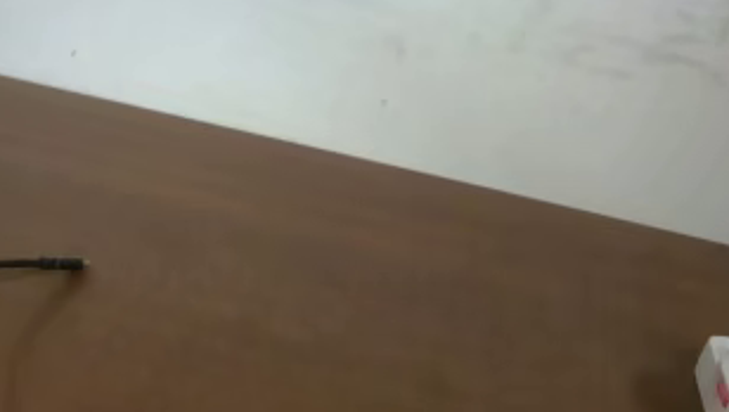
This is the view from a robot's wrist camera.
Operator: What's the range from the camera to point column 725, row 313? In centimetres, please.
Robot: roughly 51.0 centimetres
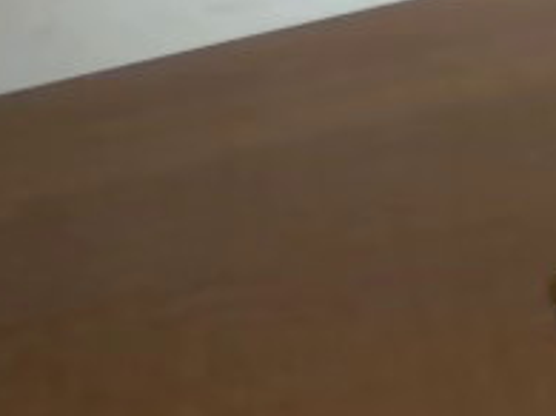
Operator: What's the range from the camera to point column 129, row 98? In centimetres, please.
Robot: roughly 59.3 centimetres
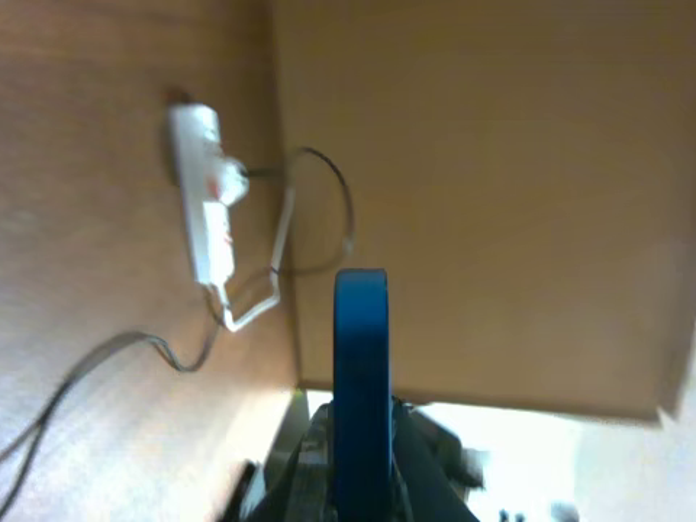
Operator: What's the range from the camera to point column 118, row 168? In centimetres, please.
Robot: roughly 42.3 centimetres
